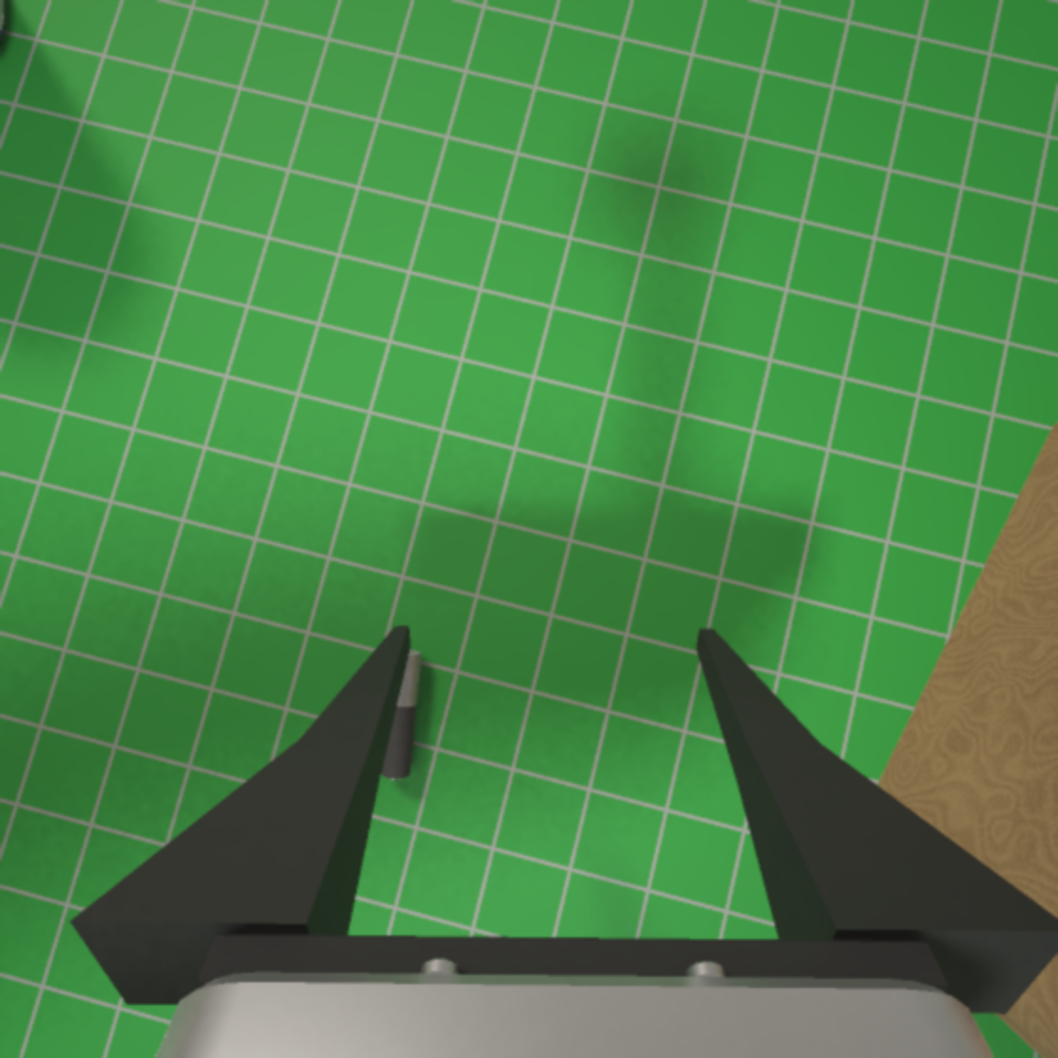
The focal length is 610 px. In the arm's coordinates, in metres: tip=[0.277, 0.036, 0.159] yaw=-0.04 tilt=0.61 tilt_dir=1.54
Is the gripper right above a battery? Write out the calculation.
Battery: pixel (403, 724)
Where the gripper would land if lowered straight down: (546, 616)
Gap right in the picture ≈ -0.052 m
Gap up in the picture ≈ -0.038 m
Picture right, in the arm's axes = (cos(yaw), sin(yaw)) = (cos(-0.04), sin(-0.04)) = (0.999, -0.040)
Picture up, in the arm's axes = (-sin(yaw), cos(yaw)) = (0.040, 0.999)
Move = gap right · picture right + gap up · picture up = -0.052 · (0.999, -0.040) + (-0.038) · (0.040, 0.999) = (-0.053, -0.036) m
Target = tip + move = (0.277, 0.036) + (-0.053, -0.036) = (0.224, 0.000) m
Length of the move = √((-0.053)² + (-0.036)²) = 0.064 m
Lined up (within 0.02 m)? 0.064 ≥ 0.02, so no
